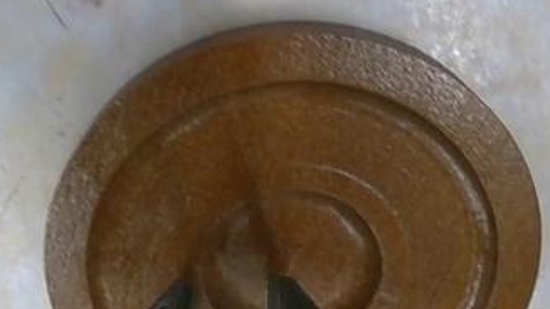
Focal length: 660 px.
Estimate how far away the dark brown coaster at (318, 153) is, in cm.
14.8
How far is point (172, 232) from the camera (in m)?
0.15
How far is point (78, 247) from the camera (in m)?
0.15
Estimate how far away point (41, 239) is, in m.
0.15
